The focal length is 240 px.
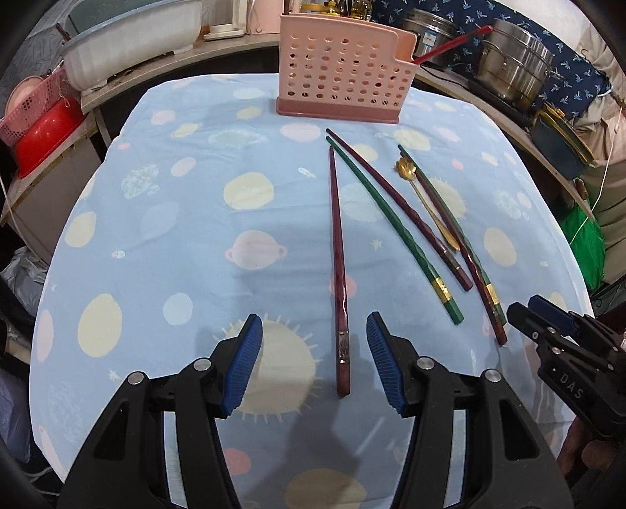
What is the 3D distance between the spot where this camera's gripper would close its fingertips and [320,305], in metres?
0.03

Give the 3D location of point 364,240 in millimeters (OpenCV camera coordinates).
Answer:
(41, -11, 188)

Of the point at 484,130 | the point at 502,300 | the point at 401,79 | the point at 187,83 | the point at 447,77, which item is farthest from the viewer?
the point at 447,77

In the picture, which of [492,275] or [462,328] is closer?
[462,328]

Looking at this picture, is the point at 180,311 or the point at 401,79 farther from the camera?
the point at 401,79

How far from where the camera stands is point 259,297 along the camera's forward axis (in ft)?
0.51

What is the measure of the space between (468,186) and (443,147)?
3.21 inches

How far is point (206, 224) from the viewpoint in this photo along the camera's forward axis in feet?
0.60

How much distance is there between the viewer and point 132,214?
0.18m

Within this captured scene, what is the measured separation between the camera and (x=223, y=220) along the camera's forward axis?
0.609 ft

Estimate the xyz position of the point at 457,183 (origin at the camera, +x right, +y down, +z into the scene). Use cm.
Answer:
(17.6, -8.6, 24.6)

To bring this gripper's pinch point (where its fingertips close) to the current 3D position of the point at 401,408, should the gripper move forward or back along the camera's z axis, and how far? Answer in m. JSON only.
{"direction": "back", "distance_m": 0.067}

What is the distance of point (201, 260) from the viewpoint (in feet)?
0.54

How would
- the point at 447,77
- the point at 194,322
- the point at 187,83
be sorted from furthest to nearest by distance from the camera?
the point at 447,77 > the point at 187,83 > the point at 194,322

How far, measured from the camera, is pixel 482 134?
1.100 feet

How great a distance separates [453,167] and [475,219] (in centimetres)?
8.9

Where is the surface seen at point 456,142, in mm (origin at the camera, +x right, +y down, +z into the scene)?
(226, -176, 301)

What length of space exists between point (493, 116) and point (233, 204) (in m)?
0.72

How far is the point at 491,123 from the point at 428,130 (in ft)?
0.91

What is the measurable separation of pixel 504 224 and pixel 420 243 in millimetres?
141

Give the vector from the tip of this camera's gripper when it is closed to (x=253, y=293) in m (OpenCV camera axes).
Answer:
(-0.039, -0.009, 0.026)

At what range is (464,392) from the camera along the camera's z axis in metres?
0.06

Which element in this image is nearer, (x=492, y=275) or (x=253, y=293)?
(x=253, y=293)

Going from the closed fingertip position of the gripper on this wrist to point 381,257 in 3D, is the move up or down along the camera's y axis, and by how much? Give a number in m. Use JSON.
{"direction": "up", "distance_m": 0.032}

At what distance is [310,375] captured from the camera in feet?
0.43

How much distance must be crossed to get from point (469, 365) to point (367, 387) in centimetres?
8.3

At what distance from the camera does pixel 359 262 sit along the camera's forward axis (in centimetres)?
17.6
